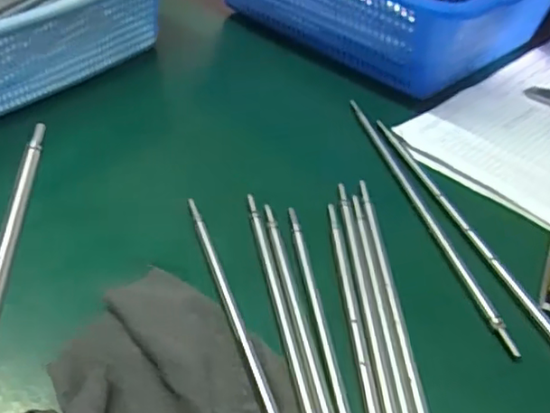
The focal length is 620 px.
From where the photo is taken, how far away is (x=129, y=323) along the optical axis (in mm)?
350

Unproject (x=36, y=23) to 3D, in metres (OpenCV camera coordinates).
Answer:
(-0.185, -0.141, 0.476)

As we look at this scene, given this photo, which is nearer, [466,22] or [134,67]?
[466,22]

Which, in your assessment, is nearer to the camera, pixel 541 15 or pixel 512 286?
pixel 512 286

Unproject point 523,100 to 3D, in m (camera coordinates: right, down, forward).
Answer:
(0.227, -0.096, 0.559)

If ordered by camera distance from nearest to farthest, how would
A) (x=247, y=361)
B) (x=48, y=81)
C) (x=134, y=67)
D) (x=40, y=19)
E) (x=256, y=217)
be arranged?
(x=247, y=361) < (x=256, y=217) < (x=40, y=19) < (x=48, y=81) < (x=134, y=67)

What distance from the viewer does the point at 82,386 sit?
12.25 inches

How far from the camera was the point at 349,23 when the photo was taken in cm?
55.6

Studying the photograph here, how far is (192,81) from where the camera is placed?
0.65 metres

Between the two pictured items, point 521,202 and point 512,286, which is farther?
point 521,202

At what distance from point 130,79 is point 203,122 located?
0.293 feet

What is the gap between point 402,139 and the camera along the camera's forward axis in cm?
50.4

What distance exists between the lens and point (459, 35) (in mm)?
510

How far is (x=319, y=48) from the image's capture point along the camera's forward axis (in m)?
0.60

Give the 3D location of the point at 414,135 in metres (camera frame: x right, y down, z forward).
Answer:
(0.118, -0.060, 0.517)

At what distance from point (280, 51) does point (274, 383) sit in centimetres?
37.5

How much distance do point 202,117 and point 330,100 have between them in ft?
0.48

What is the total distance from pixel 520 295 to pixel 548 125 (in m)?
0.21

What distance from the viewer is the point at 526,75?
1.934ft

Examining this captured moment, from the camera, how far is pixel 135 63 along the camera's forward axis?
0.60m

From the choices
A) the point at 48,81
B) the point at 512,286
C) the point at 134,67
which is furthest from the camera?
the point at 134,67

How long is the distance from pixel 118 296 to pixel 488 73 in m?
0.42

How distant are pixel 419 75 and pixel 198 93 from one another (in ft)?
0.78
